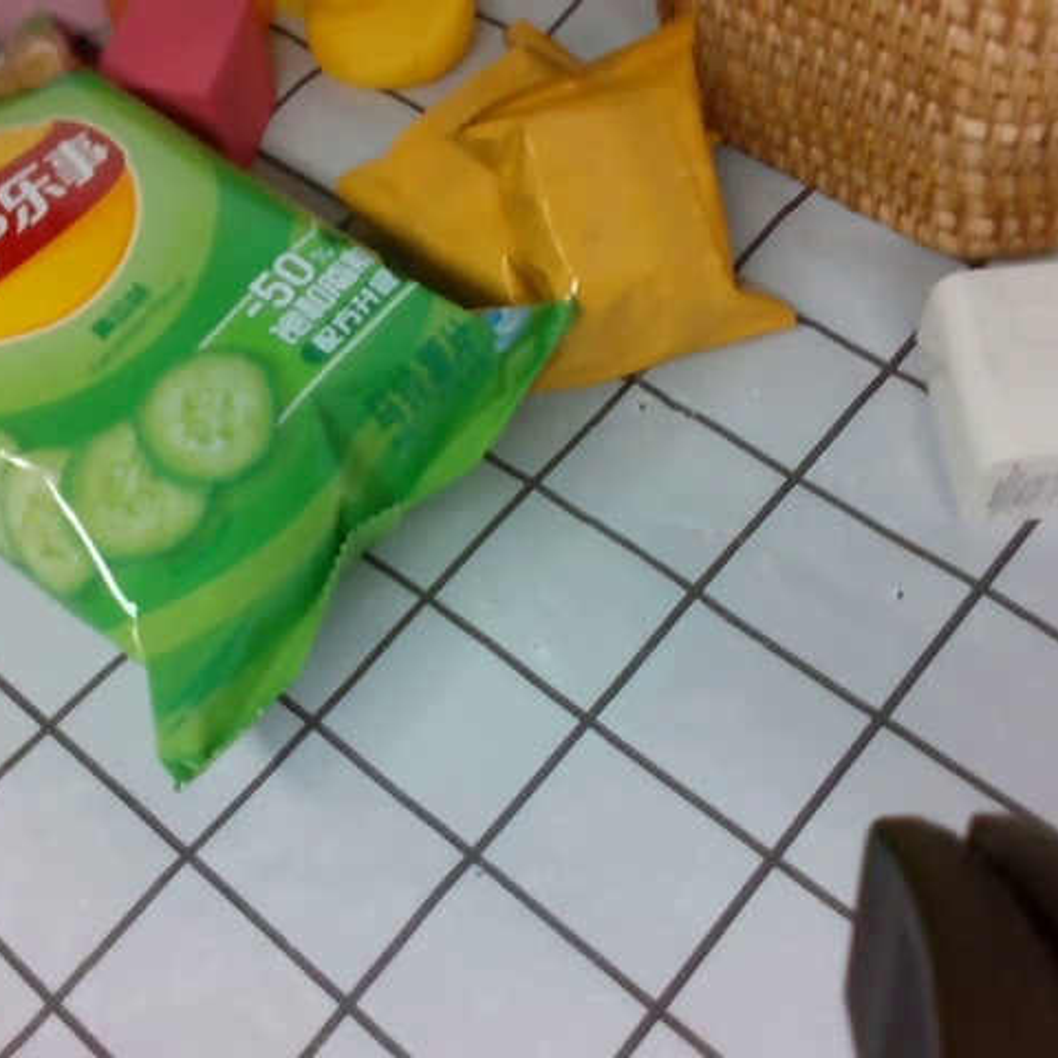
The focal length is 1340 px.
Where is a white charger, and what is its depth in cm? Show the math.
Position in the image: (1034, 375)
Opposite edges: (1024, 265), (1024, 519)
Apparent size = 519 - 265 = 254 px
Physical size ≈ 5.8 cm
Distance from the camera = focal length * physical size / apparent size = 1340 * 5.8 / 254 = 30.6 cm
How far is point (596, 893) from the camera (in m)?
0.281
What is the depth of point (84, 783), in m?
0.307
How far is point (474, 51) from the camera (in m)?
0.402
